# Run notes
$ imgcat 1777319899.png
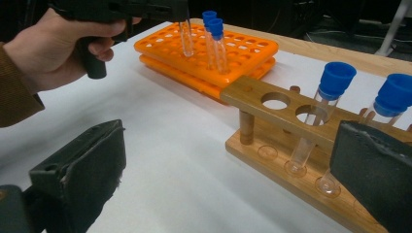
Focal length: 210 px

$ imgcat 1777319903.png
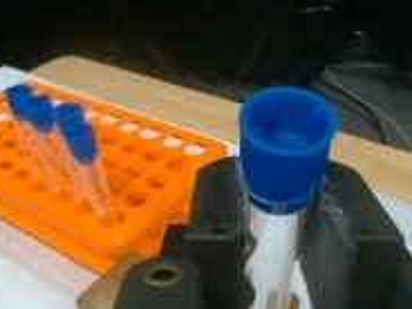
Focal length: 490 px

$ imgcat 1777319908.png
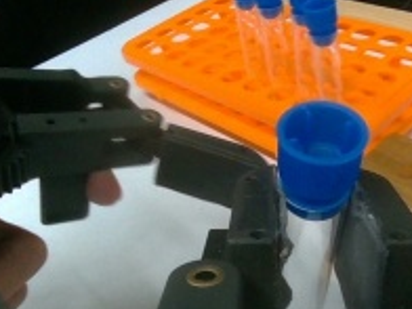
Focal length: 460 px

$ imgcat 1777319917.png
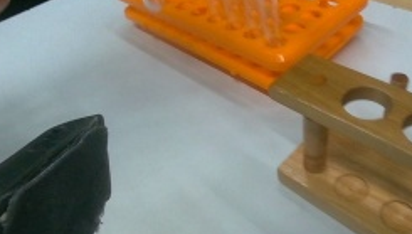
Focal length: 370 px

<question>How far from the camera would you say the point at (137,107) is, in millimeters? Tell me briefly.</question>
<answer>Roughly 330 mm from the viewpoint.</answer>
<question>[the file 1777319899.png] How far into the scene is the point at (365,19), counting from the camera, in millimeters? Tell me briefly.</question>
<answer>Depth: 1747 mm.</answer>
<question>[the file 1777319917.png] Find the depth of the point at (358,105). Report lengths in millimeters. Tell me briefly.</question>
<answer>Around 274 mm.</answer>
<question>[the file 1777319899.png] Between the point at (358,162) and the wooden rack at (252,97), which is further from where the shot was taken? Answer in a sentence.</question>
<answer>The wooden rack at (252,97) is further.</answer>
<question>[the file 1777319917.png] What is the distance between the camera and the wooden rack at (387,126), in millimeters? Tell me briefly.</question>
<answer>Looks like 147 mm.</answer>
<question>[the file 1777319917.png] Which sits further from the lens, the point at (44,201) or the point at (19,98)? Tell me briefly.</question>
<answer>Probably the point at (19,98).</answer>
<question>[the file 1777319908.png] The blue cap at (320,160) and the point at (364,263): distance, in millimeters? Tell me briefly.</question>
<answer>approx 22 mm</answer>
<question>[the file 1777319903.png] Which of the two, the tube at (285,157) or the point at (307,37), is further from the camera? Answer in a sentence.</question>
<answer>The point at (307,37) is further.</answer>
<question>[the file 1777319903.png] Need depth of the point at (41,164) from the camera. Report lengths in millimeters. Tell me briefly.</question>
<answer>336 mm.</answer>
